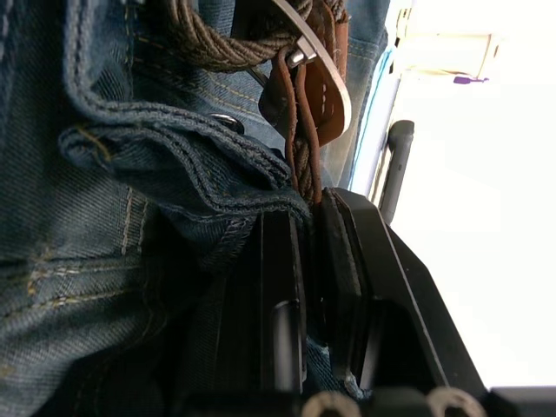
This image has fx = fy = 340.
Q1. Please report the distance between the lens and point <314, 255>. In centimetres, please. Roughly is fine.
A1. About 8 centimetres

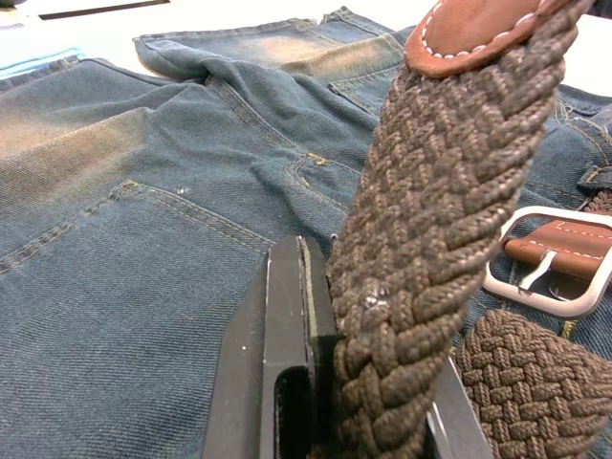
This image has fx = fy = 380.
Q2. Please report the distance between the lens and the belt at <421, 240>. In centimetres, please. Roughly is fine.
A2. About 6 centimetres

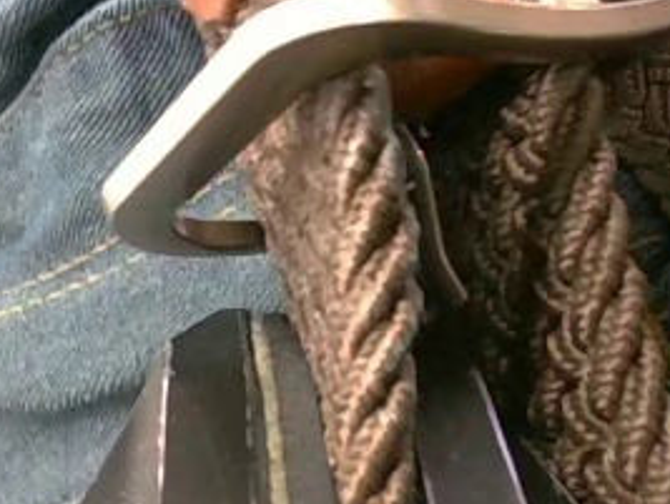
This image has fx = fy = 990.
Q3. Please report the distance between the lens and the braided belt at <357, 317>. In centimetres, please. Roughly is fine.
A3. About 6 centimetres

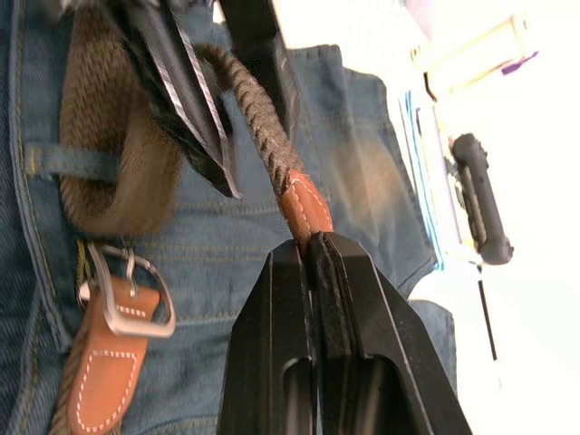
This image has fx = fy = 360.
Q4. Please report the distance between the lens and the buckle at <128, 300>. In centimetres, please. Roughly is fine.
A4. About 14 centimetres

